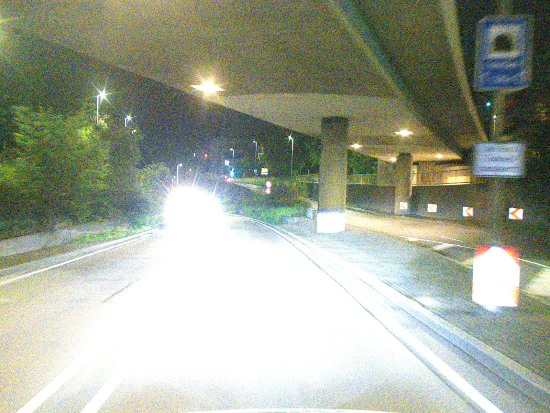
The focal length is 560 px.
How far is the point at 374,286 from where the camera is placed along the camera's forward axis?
10.6m

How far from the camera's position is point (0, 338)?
6310 mm

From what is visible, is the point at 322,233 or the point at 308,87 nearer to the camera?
the point at 308,87

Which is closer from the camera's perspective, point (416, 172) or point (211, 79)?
point (211, 79)

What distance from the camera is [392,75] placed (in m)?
18.2

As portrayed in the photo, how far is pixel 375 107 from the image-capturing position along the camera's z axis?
75.2 ft

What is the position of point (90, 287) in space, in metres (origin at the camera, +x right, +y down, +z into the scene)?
(-3.39, 1.42, 10.18)

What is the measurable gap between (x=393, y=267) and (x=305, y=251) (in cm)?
637

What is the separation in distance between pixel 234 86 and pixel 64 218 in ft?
27.4

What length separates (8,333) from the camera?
6.67 meters

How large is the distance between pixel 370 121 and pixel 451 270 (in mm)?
16065

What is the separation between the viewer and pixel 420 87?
22.5 meters

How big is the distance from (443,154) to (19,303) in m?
39.8

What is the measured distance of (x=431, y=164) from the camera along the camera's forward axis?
5326cm

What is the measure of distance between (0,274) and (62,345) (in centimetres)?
620

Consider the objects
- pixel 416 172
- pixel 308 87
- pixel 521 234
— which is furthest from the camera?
pixel 416 172

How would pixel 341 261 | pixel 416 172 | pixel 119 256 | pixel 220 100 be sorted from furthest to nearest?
pixel 416 172, pixel 220 100, pixel 119 256, pixel 341 261

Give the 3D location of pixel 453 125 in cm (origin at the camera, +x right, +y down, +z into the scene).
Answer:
(1091, -473, 3394)

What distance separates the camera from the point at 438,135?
32.6m

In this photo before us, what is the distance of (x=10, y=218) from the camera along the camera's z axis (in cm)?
1850

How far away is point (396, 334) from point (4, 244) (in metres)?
11.1

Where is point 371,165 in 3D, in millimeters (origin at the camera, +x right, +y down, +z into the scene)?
(11783, -4734, 67745)

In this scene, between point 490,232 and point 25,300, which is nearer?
point 25,300
